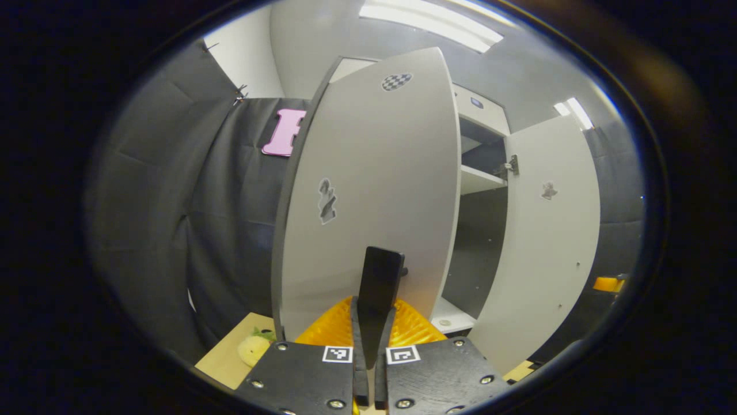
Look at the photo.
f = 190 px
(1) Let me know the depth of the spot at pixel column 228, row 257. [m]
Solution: 0.553 m
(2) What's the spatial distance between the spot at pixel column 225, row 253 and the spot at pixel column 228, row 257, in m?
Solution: 0.023 m
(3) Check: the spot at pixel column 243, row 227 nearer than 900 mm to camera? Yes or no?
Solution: yes
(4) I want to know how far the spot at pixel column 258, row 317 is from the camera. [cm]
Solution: 48.5 cm
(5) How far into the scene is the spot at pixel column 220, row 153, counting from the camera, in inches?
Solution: 23.8 in
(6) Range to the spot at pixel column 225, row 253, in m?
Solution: 0.553 m
